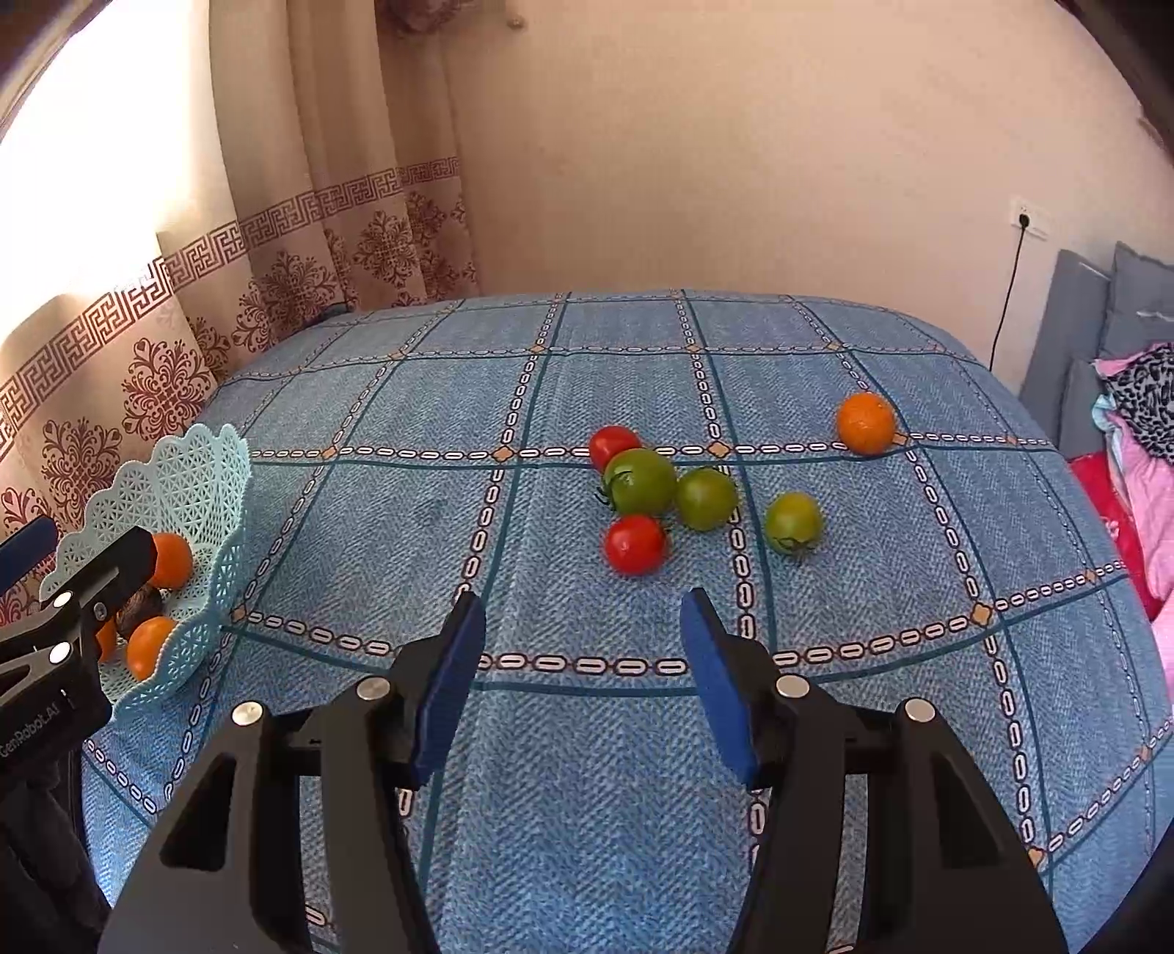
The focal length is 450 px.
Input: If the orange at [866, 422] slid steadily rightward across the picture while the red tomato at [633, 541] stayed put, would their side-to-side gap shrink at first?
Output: no
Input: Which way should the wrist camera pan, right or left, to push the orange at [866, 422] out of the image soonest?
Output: left
